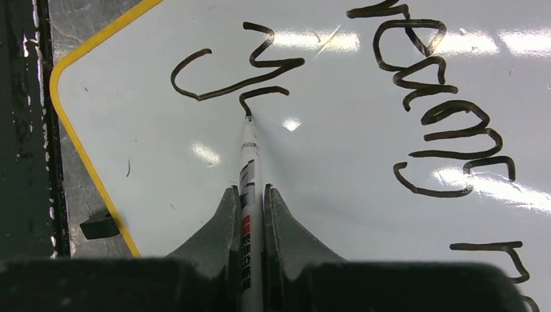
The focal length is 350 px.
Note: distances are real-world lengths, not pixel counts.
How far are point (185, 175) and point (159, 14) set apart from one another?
0.09 meters

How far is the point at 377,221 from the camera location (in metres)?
0.19

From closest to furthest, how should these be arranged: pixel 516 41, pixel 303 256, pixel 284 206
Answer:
1. pixel 303 256
2. pixel 284 206
3. pixel 516 41

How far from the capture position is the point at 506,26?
147mm

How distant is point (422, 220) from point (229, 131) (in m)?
0.11

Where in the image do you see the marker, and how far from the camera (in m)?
(249, 163), 0.155 m

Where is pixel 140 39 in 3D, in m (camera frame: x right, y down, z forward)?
(-0.077, -0.066, 0.194)

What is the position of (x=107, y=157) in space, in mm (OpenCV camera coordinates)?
(-111, 1, 223)

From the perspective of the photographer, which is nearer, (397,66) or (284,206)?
(284,206)

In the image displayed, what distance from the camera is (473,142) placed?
0.535ft

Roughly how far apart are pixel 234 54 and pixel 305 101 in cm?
4.5

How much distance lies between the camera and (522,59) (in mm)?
149

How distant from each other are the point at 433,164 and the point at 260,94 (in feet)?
0.31

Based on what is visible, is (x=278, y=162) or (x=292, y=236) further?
(x=278, y=162)

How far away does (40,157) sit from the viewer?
24.1 cm

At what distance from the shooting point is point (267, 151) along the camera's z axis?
19.2 cm

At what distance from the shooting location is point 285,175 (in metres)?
0.19

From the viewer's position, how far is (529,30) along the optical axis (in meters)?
0.14
